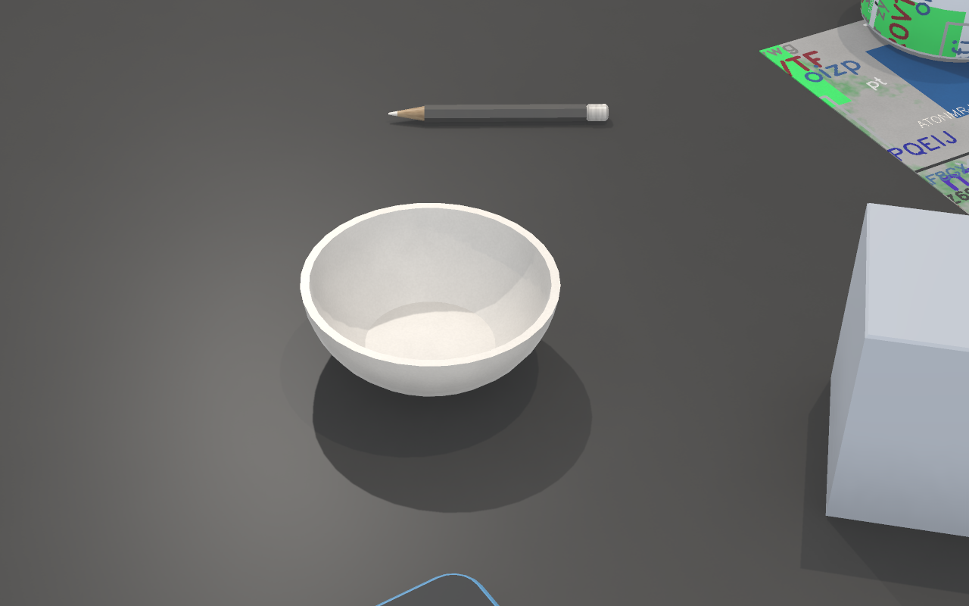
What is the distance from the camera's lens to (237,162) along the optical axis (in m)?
0.669

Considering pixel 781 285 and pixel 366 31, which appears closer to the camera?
pixel 781 285

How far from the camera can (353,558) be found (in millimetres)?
510

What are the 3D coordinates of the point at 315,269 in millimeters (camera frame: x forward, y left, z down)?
(570, 57, -11)

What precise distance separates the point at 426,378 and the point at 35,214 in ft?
0.633

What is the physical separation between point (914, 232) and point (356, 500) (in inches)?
7.55

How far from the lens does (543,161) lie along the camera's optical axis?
0.674 m

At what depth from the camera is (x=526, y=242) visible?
0.583 metres

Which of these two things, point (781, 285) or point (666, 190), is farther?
point (666, 190)

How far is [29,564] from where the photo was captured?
0.505m

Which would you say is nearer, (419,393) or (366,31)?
(419,393)

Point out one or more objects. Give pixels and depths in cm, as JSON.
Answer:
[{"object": "bowl", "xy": [430, 296], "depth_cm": 59.9}]

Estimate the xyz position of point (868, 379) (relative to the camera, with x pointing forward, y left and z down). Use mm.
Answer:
(490, -112, 22)

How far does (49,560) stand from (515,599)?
14.1 cm

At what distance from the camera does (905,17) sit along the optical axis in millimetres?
731

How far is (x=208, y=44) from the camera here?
0.737 meters

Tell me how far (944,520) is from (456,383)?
0.516 ft

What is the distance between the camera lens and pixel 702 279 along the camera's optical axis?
0.618 meters
